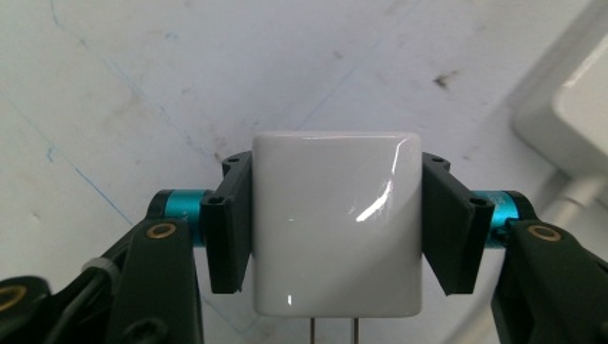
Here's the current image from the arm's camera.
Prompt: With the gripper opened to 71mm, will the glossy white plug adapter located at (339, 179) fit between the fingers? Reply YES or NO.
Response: YES.

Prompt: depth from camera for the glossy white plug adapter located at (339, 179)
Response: 9.2cm.

